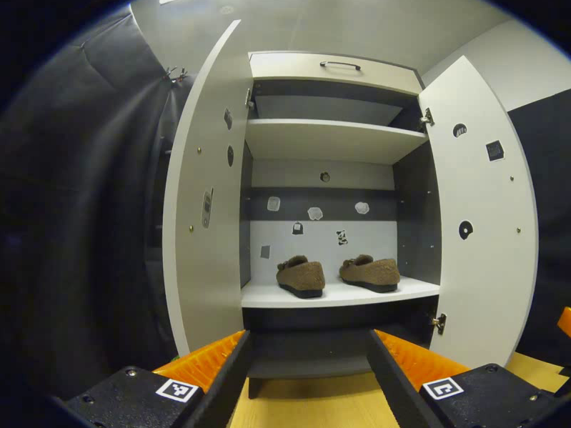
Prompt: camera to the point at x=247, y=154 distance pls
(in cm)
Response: 62.0cm

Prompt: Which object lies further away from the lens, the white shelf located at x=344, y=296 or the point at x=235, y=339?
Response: the white shelf located at x=344, y=296

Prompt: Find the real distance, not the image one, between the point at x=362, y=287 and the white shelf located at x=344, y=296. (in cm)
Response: 8.7cm

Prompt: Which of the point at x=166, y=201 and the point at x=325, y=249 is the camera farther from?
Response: the point at x=325, y=249

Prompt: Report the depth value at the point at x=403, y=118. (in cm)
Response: 60.0cm

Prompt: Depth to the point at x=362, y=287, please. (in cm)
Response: 50.6cm

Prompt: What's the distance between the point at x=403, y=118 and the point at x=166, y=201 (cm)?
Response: 71.2cm

